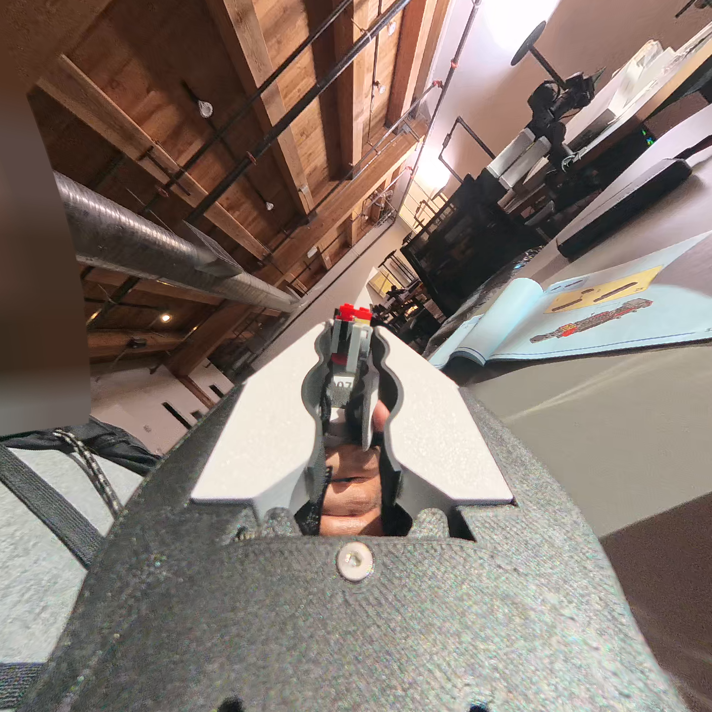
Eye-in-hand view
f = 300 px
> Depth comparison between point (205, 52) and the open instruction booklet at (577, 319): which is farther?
Point (205, 52)
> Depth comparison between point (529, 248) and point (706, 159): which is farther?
Point (529, 248)
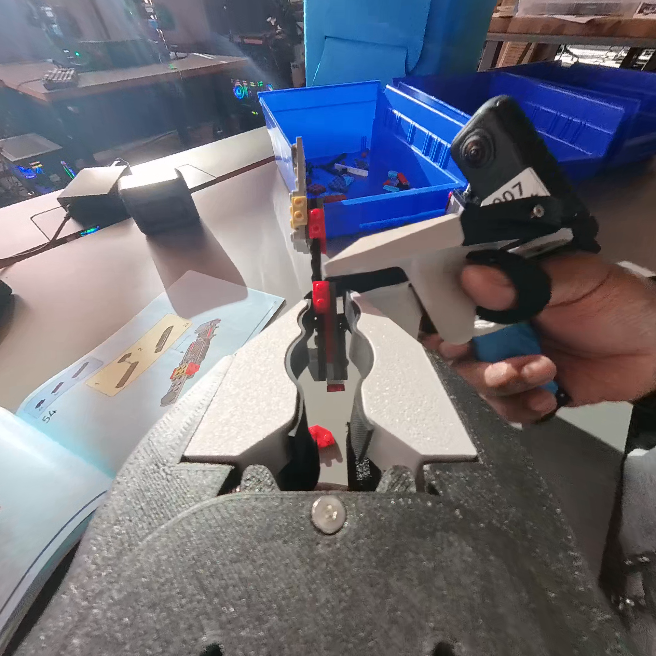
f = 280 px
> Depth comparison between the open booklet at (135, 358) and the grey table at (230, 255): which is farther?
The grey table
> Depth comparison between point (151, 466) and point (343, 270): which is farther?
Point (343, 270)
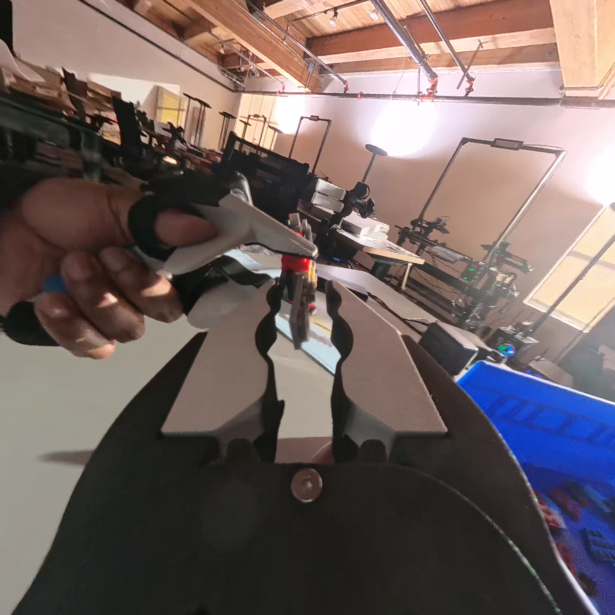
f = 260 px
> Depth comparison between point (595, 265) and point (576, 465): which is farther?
Point (595, 265)
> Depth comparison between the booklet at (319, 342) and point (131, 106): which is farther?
Point (131, 106)
